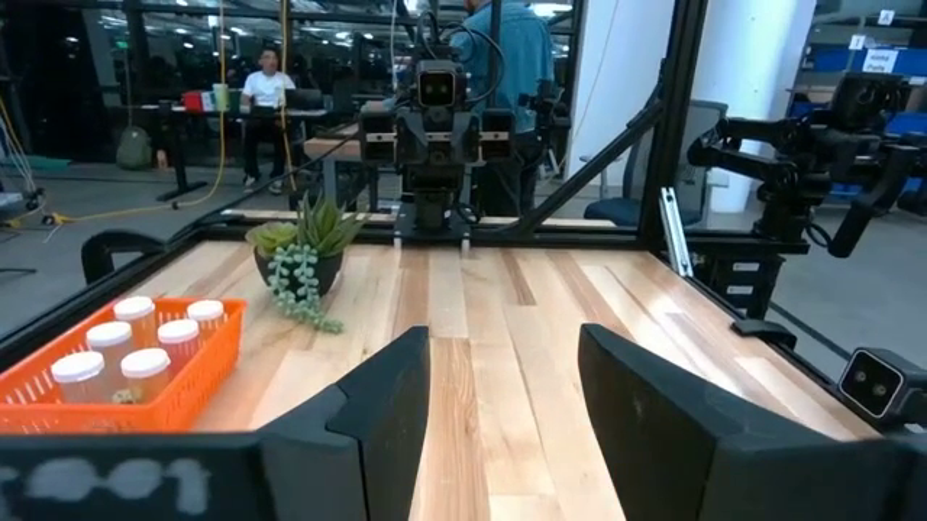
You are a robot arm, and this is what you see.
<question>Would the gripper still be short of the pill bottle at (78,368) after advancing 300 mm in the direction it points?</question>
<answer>no</answer>
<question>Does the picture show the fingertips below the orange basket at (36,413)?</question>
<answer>No.</answer>
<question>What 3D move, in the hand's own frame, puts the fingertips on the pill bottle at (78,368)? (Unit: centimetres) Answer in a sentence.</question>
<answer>Using the gripper's own axes, the move from the fingertips to the pill bottle at (78,368) is 26.1 cm to the left, 10.9 cm down and 16.1 cm forward.</answer>
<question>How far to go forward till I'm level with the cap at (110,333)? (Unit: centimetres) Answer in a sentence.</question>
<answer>Along where the gripper points, the separation between its tips and the cap at (110,333) is 20.4 cm.</answer>
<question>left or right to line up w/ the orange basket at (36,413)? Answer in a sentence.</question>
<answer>The orange basket at (36,413) lies to the gripper's left.</answer>
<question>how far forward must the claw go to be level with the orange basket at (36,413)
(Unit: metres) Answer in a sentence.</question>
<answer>For the fingertips to be even with the orange basket at (36,413), the arm must advance 0.133 m.</answer>
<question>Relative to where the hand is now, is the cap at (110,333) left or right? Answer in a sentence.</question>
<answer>The side of the gripper that the cap at (110,333) is on is the left.</answer>
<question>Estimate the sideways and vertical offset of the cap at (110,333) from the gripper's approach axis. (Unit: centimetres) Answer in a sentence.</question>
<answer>In gripper coordinates, pointing the fingers straight at the cap at (110,333) calls for a shift of 27.1 cm to the left and 10.7 cm down.</answer>
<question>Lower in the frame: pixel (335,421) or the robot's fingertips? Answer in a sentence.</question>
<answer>In the frame, pixel (335,421) appears lower than the robot's fingertips.</answer>
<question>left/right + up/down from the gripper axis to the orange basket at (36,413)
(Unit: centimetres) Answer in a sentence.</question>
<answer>In the gripper frame, pointing the fingers straight at the orange basket at (36,413) calls for a shift of 26.7 cm to the left and 12.2 cm down.</answer>
